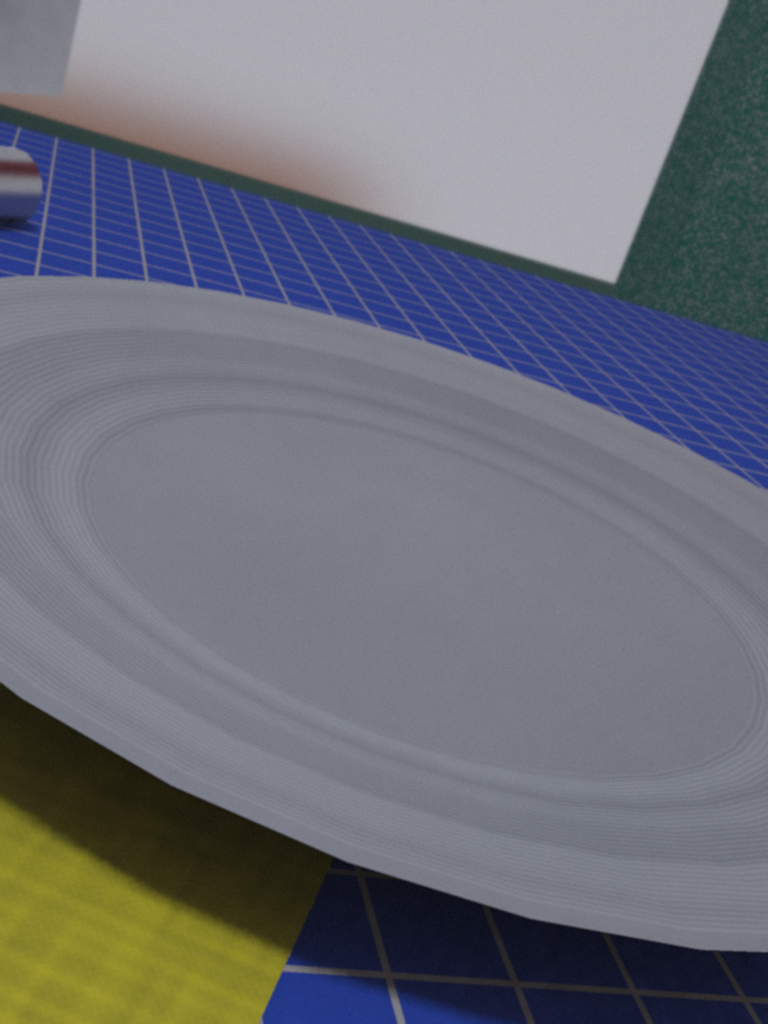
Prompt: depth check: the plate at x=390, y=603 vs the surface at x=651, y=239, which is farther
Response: the surface at x=651, y=239

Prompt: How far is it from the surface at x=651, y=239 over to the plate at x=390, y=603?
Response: 1.842 m

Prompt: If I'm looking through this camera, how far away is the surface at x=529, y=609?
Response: 0.264 m

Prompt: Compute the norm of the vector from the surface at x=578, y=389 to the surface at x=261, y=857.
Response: 0.347 m

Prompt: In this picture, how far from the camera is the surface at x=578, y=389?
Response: 0.486 m

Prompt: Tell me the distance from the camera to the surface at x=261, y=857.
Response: 0.168 m

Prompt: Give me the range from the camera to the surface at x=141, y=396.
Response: 0.299 m

